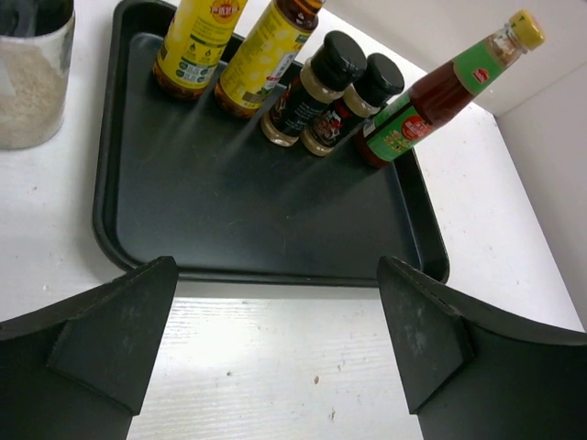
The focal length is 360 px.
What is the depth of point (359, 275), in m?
0.33
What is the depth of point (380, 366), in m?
0.30
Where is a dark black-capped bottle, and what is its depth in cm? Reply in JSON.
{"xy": [363, 98], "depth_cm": 30.3}
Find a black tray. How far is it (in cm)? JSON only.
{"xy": [194, 188], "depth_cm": 27.1}
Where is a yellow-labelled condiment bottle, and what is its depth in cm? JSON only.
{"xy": [198, 36], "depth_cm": 24.5}
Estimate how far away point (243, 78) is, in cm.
28.8
